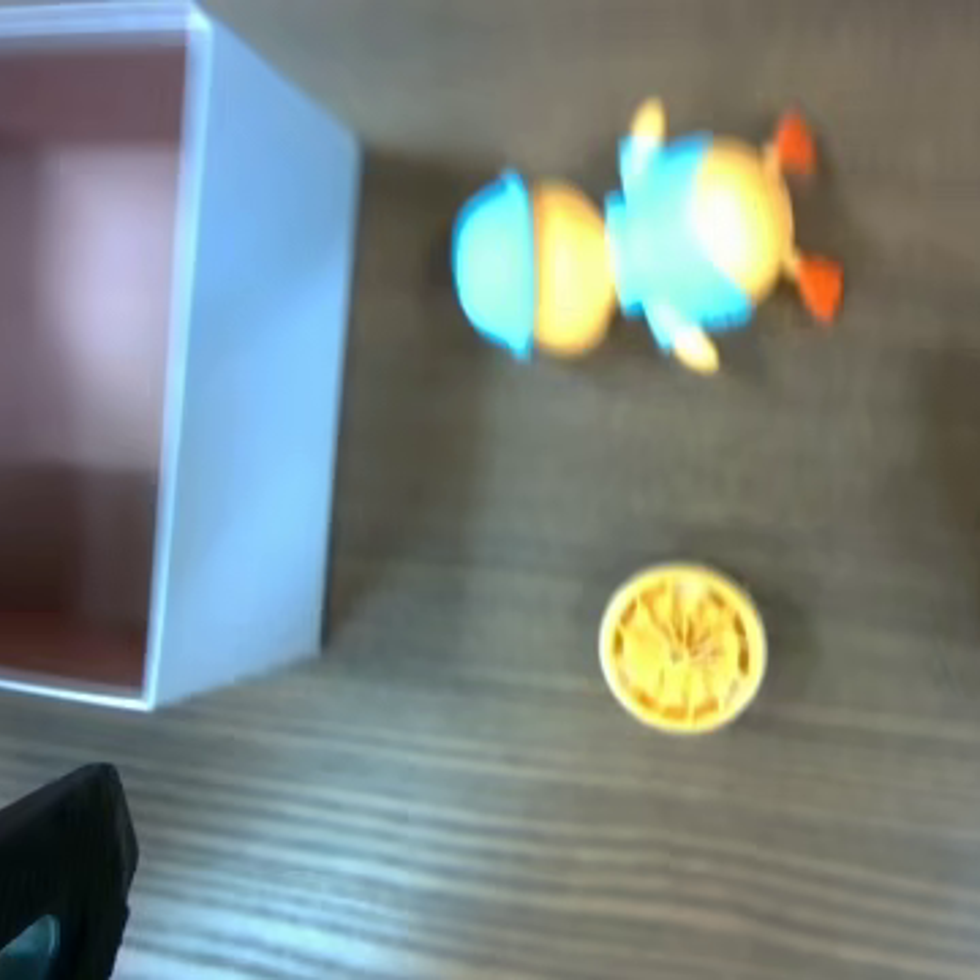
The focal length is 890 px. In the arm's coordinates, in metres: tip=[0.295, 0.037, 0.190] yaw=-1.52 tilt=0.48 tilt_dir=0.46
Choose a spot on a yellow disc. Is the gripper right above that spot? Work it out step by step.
Yellow disc: pixel (681, 627)
Where the gripper would land: (695, 608)
Offset right in the image ≈ -0.004 m
Offset up in the image ≈ -0.006 m
Image right, in the arm's axes = (cos(yaw), sin(yaw)) = (cos(-1.52), sin(-1.52)) = (0.051, -0.999)
Image up, in the arm's axes = (-sin(yaw), cos(yaw)) = (0.999, 0.051)
Move = offset right × image right + offset up × image up = -0.004 × (0.051, -0.999) + (-0.006) × (0.999, 0.051) = (-0.006, 0.004) m
Goal = tip + move = (0.295, 0.037) + (-0.006, 0.004) = (0.289, 0.041) m
Distance to move = √((-0.006)² + 0.004²) = 0.007 m
Lined up (within 0.02 m)? 0.007 < 0.02, so yes
